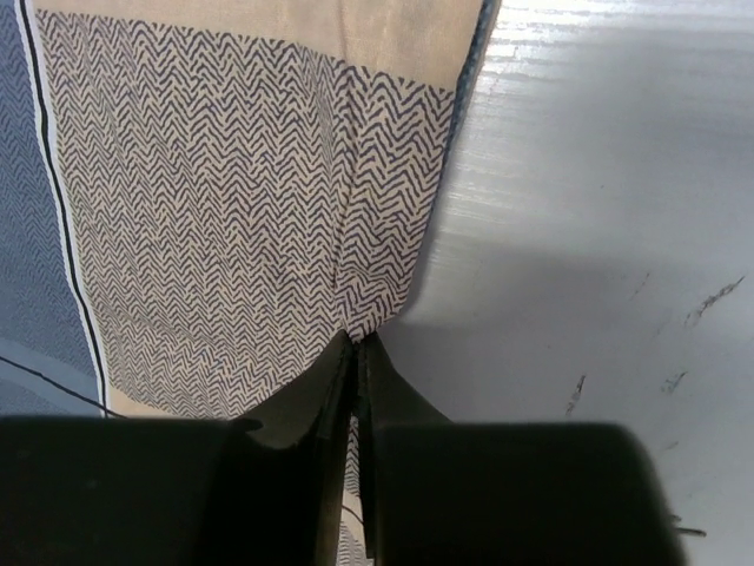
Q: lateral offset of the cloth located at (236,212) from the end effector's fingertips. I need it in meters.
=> 0.038 left
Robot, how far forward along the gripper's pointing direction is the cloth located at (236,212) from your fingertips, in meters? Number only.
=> 0.027
